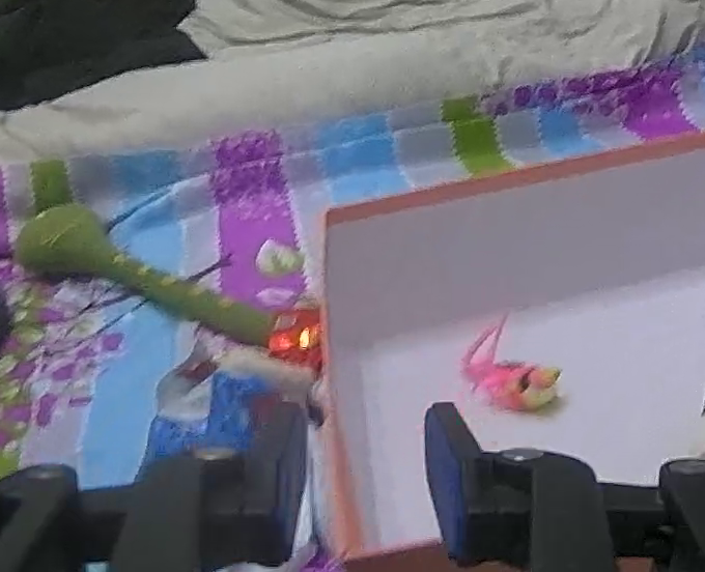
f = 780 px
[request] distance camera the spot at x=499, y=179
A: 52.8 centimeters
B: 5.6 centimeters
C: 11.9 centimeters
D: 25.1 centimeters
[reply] A: 52.8 centimeters
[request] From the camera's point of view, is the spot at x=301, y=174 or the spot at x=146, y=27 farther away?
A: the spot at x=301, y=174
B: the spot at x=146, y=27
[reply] B: the spot at x=146, y=27
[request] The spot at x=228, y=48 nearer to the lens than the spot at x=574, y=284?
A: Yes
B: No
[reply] B: No
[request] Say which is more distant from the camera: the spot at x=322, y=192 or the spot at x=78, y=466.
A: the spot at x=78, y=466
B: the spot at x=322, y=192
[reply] B: the spot at x=322, y=192
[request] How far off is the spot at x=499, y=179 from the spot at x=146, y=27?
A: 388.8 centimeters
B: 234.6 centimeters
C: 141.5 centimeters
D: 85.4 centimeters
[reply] D: 85.4 centimeters
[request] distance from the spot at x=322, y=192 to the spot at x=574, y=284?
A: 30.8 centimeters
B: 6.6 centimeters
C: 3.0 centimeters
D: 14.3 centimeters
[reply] A: 30.8 centimeters
